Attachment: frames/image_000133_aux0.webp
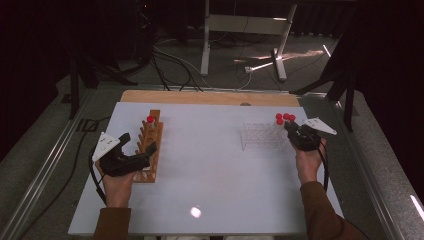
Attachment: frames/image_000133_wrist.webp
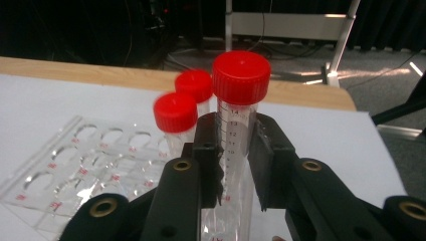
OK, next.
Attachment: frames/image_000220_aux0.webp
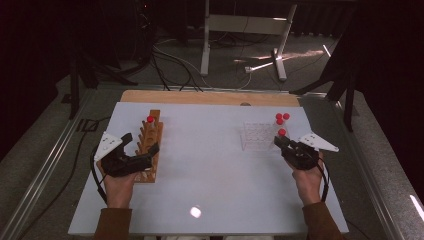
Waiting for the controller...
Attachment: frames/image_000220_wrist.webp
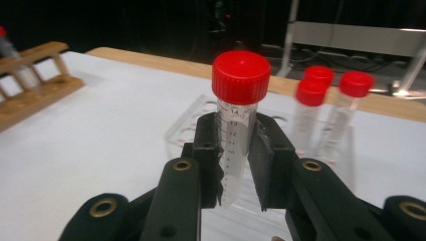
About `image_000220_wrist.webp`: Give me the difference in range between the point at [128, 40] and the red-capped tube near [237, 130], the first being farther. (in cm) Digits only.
146.1
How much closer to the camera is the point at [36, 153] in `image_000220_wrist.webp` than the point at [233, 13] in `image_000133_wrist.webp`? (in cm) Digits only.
118.9
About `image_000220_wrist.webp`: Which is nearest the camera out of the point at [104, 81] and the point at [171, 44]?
point at [104, 81]
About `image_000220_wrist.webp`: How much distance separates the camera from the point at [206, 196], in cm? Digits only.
7.6
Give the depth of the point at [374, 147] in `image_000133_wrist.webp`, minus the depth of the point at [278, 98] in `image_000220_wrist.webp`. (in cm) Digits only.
-12.5
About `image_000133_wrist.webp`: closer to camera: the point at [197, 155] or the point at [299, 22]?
point at [197, 155]
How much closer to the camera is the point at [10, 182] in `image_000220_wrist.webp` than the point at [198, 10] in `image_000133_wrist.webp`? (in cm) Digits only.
118.9
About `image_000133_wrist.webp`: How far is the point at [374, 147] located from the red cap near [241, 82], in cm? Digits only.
25.2
